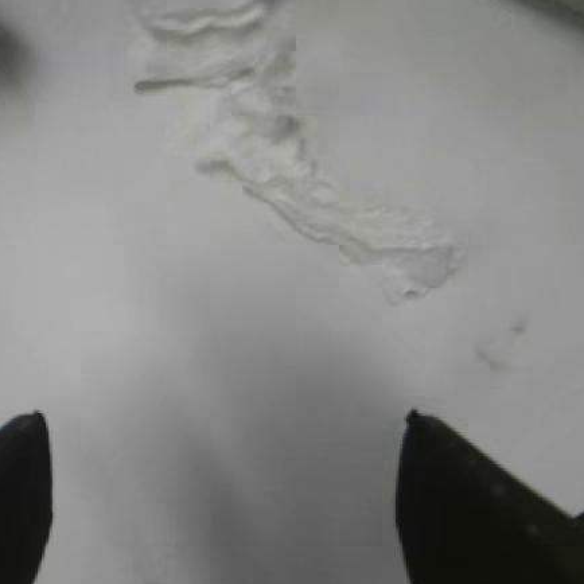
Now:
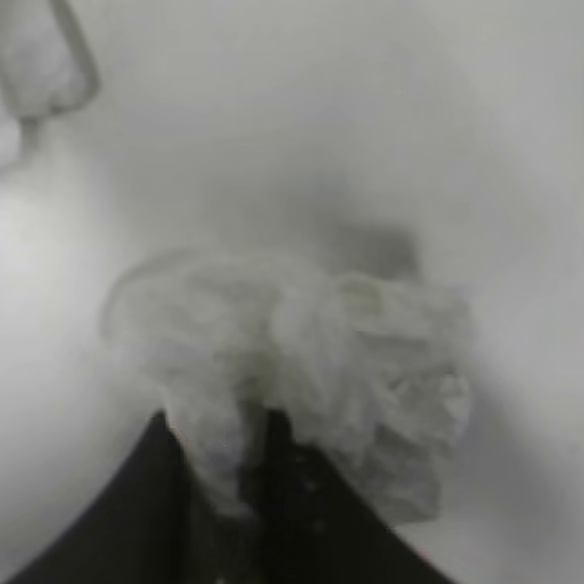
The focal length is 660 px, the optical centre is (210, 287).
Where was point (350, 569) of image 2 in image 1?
on the gripper
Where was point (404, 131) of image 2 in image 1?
[391, 84]
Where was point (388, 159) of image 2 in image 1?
[384, 94]
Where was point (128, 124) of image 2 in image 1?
[276, 70]
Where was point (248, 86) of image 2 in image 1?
[325, 61]
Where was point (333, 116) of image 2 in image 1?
[360, 75]
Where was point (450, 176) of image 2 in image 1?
[411, 104]
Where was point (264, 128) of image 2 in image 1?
[331, 77]
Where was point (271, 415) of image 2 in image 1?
moved
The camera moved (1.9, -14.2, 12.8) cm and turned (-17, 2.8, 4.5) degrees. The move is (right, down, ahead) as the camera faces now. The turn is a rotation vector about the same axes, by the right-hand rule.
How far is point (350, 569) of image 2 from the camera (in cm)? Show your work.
Same point in image 1: it moves with the camera, so can't triangulate
Depth ≈ 7.2 cm
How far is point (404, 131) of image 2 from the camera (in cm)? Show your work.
Same point in image 1: (391, 84)
Lens distortion: small
Corrected for the turn = (391, 84) rotated by (17, -2.8, -4.5) degrees = (355, -171)
Disparity in y = -171 − 131 = -302 px
Pixels from centre = -171 − 287 = -458 px
Depth = (focal length × move down − pixels from centre × move ahead) ÷ disparity = (660 × (-14.2) − (-458) × 12.8) ÷ (-302) = (-9372 − (-5862.4)) ÷ (-302) = -3509.6 ÷ (-302) = 11.6 cm
